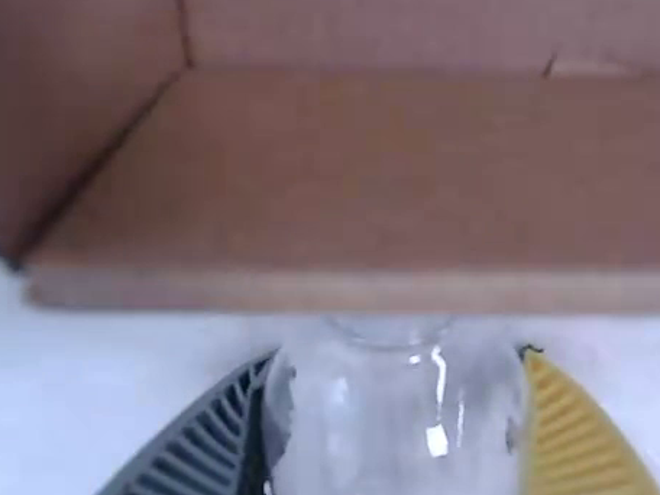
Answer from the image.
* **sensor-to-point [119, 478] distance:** 9.3 centimetres
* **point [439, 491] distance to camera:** 10.7 centimetres
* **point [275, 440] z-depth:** 10.9 centimetres
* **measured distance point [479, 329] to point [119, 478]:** 6.3 centimetres
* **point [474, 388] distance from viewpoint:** 11.2 centimetres
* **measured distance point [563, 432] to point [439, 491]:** 2.3 centimetres
